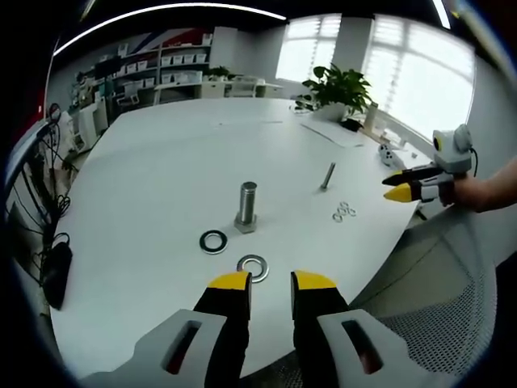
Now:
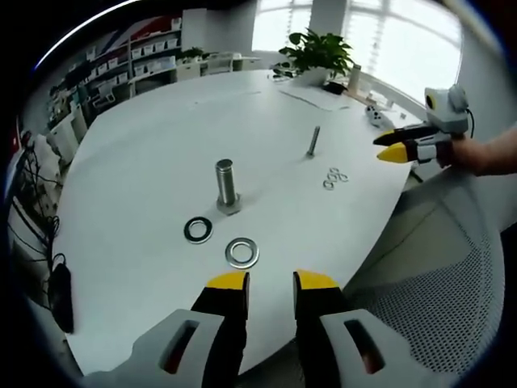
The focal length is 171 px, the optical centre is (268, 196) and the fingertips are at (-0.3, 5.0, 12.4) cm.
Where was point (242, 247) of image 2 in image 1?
[254, 264]
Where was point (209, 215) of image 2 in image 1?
[226, 230]
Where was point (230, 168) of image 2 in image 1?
[254, 190]
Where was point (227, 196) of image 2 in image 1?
[245, 216]
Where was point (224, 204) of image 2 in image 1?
[242, 223]
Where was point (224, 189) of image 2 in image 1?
[244, 209]
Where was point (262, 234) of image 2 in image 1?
[273, 254]
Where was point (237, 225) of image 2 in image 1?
[251, 244]
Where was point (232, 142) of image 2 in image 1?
[252, 167]
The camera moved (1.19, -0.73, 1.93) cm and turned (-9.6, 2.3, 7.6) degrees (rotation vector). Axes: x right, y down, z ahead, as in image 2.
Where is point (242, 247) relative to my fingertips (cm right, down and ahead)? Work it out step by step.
Same point in image 1: (254, 264)
Lens distortion: small
Corrected for the turn = (254, 264) rotated by (9.6, -2.3, -7.6) degrees = (255, 234)
Parallax in x = 255 - 242 = 13 px
Pixels from centre = 255 - 268 = -13 px
Depth = (focal length × move right - pixels from centre × move ahead) / parallax = (171 × 1.19 - (-13) × 1.93) / 13 = (203.49 - (-25.09)) / 13 = 228.58 / 13 = 17.6 cm
Right of the camera ≈ -2.7 cm
Down from the camera ≈ 5.4 cm
Offset = (right, down, depth) - fingertips = (-2.7, 5.4, 17.6) - (-0.3, 5.0, 12.4) = (-2.4, 0.4, 5.2) cm
Between the fingers? no
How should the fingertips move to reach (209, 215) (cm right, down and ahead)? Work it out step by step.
Same point in image 1: (226, 230)
Lens distortion: small
Corrected for the turn = (226, 230) rotated by (9.6, -2.3, -7.6) degrees = (223, 207)
Parallax in x = 223 - 209 = 14 px
Pixels from centre = 223 - 268 = -45 px
Depth = (focal length × move right - pixels from centre × move ahead) / parallax = (171 × 1.19 - (-45) × 1.93) / 14 = (203.49 - (-86.85)) / 14 = 290.34 / 14 = 20.7 cm
Right of the camera ≈ -7.4 cm
Down from the camera ≈ 2.3 cm
Offset = (right, down, depth) - fingertips = (-7.4, 2.3, 20.7) - (-0.3, 5.0, 12.4) = (-7.1, -2.7, 8.3) cm
Between the fingers? no
